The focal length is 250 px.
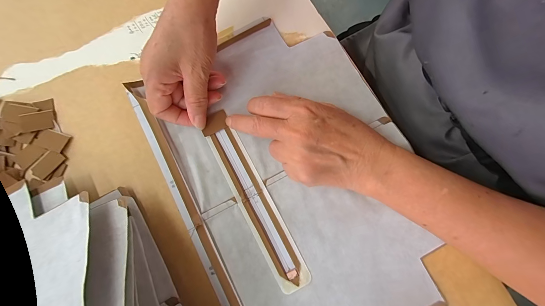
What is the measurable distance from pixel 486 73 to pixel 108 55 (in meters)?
0.379

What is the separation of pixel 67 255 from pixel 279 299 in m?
0.188

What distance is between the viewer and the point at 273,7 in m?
0.313

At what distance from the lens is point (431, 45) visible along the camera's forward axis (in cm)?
21.3

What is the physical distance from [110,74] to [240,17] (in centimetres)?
17.0

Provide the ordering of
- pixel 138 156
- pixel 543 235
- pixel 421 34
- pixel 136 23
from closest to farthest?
pixel 543 235 < pixel 421 34 < pixel 138 156 < pixel 136 23

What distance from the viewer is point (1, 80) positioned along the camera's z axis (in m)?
0.297

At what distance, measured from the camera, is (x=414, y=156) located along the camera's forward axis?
0.735 ft

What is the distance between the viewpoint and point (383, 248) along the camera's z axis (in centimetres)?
25.1

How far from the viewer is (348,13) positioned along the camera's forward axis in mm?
1189

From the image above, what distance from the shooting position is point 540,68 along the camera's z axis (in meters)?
0.156

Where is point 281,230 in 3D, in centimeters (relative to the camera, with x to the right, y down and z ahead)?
(0.9, 8.0, 25.9)

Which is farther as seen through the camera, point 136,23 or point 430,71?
point 136,23

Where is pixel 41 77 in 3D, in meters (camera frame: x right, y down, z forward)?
(-0.276, -0.091, 0.301)

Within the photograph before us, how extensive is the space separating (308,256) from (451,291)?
0.140 metres

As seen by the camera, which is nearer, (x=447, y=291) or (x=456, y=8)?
(x=456, y=8)

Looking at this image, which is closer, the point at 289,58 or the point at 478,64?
the point at 478,64

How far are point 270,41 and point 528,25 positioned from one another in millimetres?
223

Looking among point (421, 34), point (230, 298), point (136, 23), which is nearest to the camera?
point (421, 34)

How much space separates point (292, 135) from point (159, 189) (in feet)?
0.519

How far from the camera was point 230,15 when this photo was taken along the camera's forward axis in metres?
0.310

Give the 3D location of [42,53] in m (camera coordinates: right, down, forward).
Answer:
(-0.282, -0.123, 0.308)

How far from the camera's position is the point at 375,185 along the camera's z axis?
226 mm
